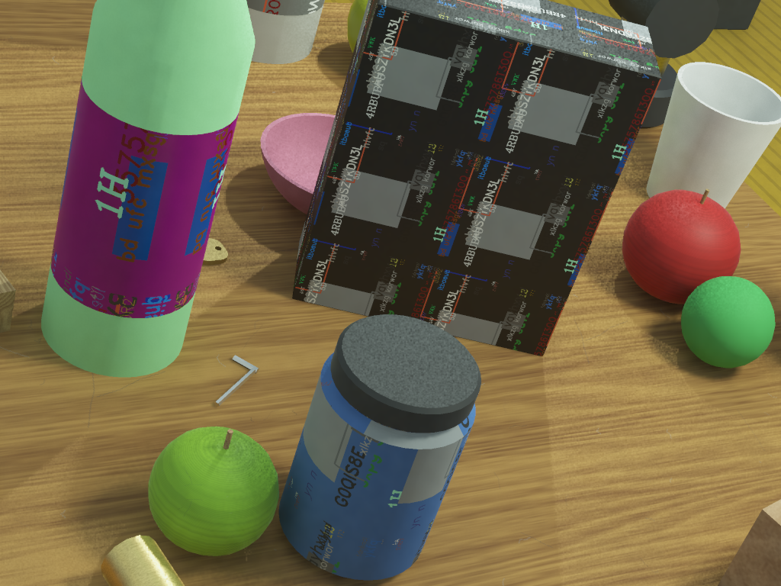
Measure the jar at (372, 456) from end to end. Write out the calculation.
Physical span ≈ 12.5 cm
Opposite edges: (327, 570), (427, 322)
Apparent span = √((427 − 327)² + (570 − 322)²) = 267 px
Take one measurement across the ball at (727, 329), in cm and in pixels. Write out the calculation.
Physical span ≈ 5.5 cm
Opposite edges: (727, 276), (727, 367)
Apparent span = 367 − 276 = 91 px
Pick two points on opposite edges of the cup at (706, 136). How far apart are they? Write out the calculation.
Physical span ≈ 7.0 cm
Opposite edges: (664, 125), (762, 152)
Apparent span = √((762 − 664)² + (152 − 125)²) = 102 px
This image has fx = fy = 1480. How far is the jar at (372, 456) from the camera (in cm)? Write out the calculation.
Depth = focal length × physical span ÷ apparent span = 1480 × 12.5 ÷ 267 = 69.3 cm
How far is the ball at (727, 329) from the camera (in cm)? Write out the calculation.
Depth = focal length × physical span ÷ apparent span = 1480 × 5.5 ÷ 91 = 89.5 cm
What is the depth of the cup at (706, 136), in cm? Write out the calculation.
Depth = focal length × physical span ÷ apparent span = 1480 × 7.0 ÷ 102 = 101.6 cm
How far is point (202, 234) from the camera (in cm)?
73.8
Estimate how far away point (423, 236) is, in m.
0.83
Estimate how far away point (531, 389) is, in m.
0.85
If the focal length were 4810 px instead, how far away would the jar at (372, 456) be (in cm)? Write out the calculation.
Depth = focal length × physical span ÷ apparent span = 4810 × 12.5 ÷ 267 = 225.2 cm
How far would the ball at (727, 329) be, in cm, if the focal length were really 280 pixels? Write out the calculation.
Depth = focal length × physical span ÷ apparent span = 280 × 5.5 ÷ 91 = 16.9 cm
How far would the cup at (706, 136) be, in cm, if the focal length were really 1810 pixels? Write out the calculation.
Depth = focal length × physical span ÷ apparent span = 1810 × 7.0 ÷ 102 = 124.2 cm
